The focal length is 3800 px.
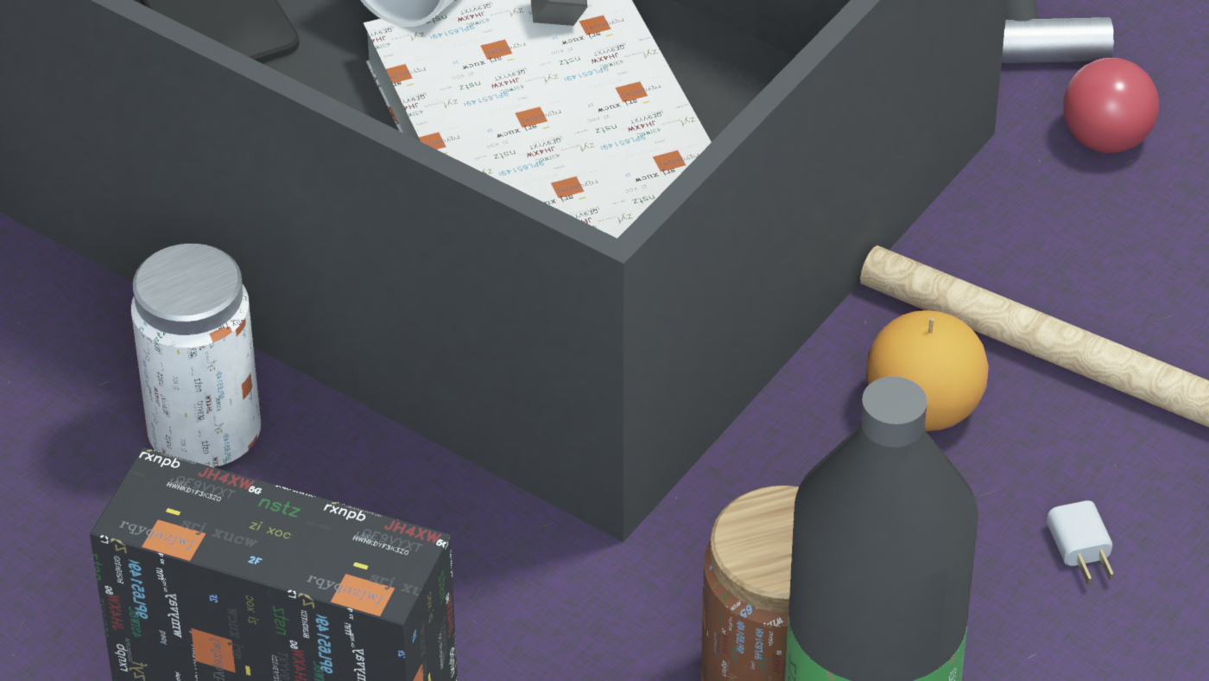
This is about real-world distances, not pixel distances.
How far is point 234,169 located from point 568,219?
9.21 inches

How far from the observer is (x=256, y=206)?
211.8 cm

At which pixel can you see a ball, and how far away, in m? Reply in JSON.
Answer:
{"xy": [1110, 105], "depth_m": 2.280}

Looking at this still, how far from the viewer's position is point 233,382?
210.1 cm

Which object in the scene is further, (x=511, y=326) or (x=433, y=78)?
(x=433, y=78)

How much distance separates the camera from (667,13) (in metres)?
2.406

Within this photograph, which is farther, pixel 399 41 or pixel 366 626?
pixel 399 41

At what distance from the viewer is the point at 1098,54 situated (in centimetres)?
236.4

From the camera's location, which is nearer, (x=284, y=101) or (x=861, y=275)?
(x=284, y=101)

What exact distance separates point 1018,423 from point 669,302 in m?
0.259

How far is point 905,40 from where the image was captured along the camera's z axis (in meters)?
2.144

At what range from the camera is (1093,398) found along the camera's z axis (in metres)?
2.182

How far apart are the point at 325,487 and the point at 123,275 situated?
209 mm

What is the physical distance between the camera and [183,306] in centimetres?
206.1

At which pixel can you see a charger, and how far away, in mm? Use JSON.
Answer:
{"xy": [1080, 536], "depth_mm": 2089}

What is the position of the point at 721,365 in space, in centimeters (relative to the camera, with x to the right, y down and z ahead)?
(6.5, 1.4, 212.0)

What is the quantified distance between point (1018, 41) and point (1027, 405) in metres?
0.287

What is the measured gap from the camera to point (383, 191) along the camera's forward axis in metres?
2.036

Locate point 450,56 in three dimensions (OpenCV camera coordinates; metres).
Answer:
(-0.094, -0.174, 2.330)
